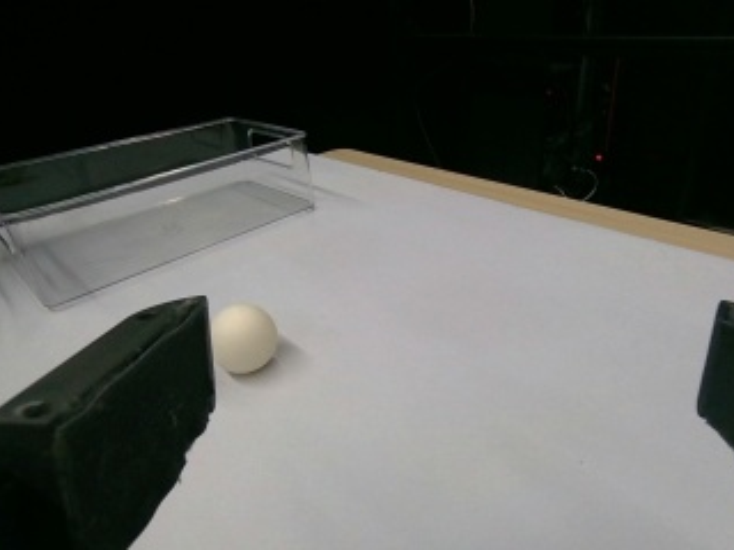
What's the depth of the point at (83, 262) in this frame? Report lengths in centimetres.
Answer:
about 39.6 cm
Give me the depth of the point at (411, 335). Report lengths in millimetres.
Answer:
about 316 mm
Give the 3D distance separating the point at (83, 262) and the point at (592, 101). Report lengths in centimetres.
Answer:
about 158.9 cm
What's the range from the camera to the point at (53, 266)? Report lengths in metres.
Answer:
about 0.384 m
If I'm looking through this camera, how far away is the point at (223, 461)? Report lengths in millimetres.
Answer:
about 245 mm
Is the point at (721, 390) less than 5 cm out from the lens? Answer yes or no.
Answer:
no
